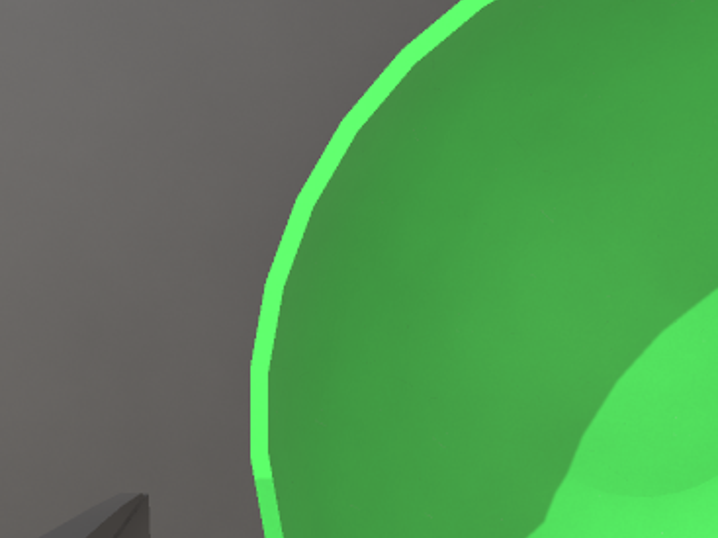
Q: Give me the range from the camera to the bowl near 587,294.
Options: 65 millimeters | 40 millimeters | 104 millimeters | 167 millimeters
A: 167 millimeters
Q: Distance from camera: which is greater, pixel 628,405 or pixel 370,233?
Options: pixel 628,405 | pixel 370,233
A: pixel 628,405
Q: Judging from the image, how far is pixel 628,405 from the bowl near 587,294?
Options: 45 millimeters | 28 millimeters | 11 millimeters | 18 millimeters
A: 28 millimeters
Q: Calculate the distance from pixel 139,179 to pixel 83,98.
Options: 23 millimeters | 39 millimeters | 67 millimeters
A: 23 millimeters
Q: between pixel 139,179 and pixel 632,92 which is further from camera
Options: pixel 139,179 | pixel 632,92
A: pixel 139,179
